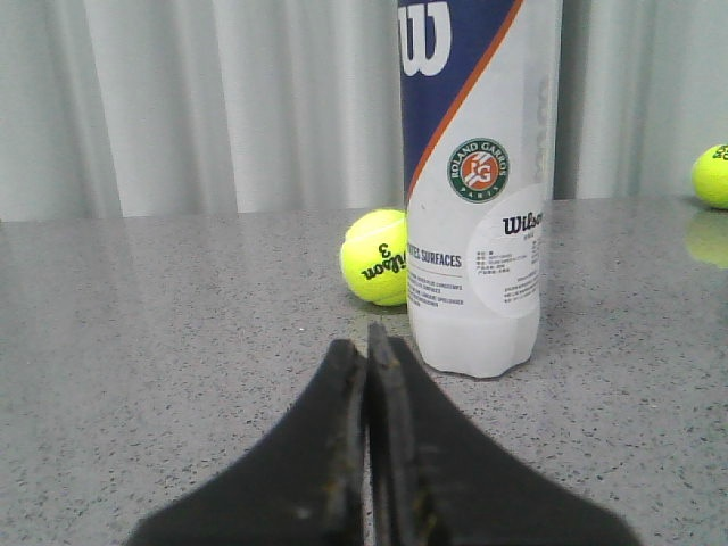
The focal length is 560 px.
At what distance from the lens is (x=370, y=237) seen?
37.6 cm

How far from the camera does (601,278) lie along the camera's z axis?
16.80 inches

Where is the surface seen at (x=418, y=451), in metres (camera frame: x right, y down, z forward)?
(0.007, 0.027, 0.074)

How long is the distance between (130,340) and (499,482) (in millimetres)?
353

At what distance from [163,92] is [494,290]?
1.701 ft

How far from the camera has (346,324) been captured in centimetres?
37.6

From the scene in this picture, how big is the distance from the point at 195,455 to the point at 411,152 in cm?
17.7

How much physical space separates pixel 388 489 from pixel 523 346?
233mm

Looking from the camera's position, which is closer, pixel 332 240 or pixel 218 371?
pixel 218 371

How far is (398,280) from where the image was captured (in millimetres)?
371

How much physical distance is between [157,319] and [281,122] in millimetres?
333

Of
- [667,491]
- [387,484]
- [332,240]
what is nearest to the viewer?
[387,484]

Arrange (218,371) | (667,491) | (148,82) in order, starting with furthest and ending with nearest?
(148,82) > (218,371) > (667,491)

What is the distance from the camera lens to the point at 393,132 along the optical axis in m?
0.661

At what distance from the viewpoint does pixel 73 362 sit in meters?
0.348

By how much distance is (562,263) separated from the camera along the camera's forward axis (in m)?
0.460

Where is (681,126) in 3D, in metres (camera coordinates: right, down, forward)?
(0.362, -0.138, 0.642)

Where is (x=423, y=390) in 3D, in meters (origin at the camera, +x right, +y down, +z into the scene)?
(0.010, 0.024, 0.093)

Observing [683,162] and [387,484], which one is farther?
[683,162]

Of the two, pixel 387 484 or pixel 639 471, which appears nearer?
pixel 387 484

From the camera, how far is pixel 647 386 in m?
0.289

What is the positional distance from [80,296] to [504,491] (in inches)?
18.11

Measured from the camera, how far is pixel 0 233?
64.9 cm
